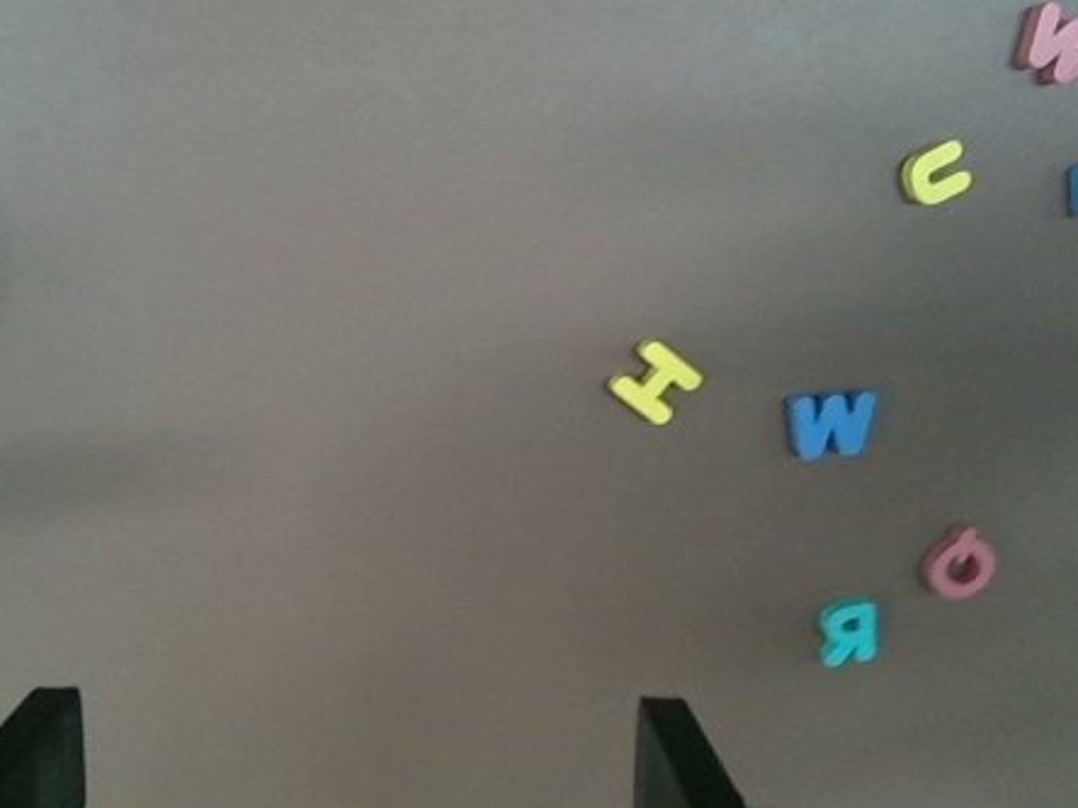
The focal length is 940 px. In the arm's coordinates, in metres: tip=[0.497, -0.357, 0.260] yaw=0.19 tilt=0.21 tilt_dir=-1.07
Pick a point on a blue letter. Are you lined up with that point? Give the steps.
Blue letter: at (831, 418)
Going straight down, the gripper lands at: (356, 355)
Error right in the picture: about 0.220 m
Error up in the picture: about -0.036 m
Picture right, in the arm's axes = (cos(yaw), sin(yaw)) = (cos(0.19), sin(0.19)) = (0.982, 0.189)
Picture up, in the arm's axes = (-sin(yaw), cos(yaw)) = (-0.189, 0.982)
Move = error right * picture right + error up * picture up = 0.220 * (0.982, 0.189) + (-0.036) * (-0.189, 0.982) = (0.223, 0.006) m
Goal = tip + move = (0.497, -0.357) + (0.223, 0.006) = (0.720, -0.351) m
Distance to move = sqrt(0.223^2 + 0.006^2) = 0.223 m
Lined up (within 0.02 m)? 0.223 >= 0.02, so no
